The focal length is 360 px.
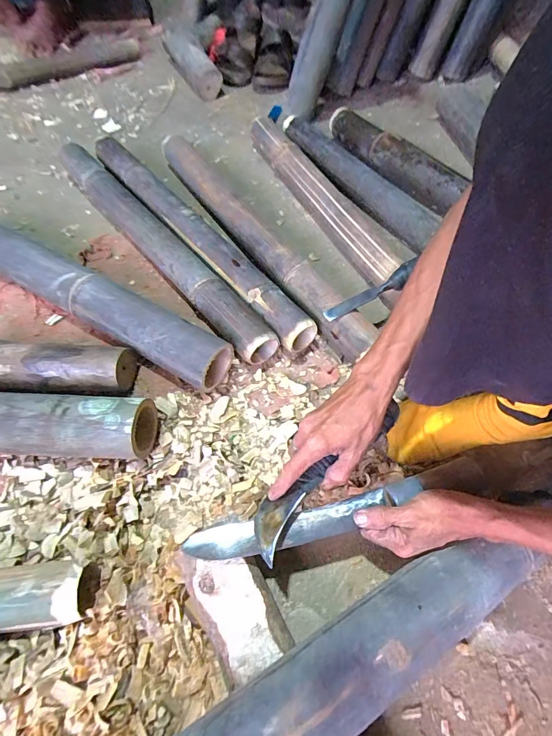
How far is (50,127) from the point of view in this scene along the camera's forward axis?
36.35 inches

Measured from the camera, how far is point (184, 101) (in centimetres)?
91.9

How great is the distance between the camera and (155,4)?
135.3 centimetres

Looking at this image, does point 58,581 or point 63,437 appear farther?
point 63,437

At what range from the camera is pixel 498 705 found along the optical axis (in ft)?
1.155

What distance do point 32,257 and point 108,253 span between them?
0.119 m

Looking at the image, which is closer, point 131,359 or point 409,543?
point 409,543

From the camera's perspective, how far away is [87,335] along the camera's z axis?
577 mm

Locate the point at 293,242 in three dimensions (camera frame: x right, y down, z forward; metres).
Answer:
(0.034, -0.233, 0.683)

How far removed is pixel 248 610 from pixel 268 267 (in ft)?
1.568

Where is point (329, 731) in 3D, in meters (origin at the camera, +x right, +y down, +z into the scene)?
(0.040, 0.269, 0.262)

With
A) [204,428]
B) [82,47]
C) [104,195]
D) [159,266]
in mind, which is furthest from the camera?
[82,47]

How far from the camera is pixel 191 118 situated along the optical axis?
88.9cm

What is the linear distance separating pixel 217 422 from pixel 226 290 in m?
0.199

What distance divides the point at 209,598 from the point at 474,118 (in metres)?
1.002

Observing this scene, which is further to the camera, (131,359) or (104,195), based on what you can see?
(104,195)

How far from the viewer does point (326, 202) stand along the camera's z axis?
666 millimetres

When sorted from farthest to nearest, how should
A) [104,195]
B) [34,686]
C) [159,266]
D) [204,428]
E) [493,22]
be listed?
[493,22]
[104,195]
[159,266]
[204,428]
[34,686]

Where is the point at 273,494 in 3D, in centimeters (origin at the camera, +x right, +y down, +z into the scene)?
(-0.2, 13.2, 37.7)

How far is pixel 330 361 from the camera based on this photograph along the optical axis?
55.3 centimetres

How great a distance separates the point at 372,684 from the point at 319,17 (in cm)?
98.8

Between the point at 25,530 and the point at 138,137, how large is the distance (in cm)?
87.5

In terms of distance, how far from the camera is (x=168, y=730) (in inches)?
13.23
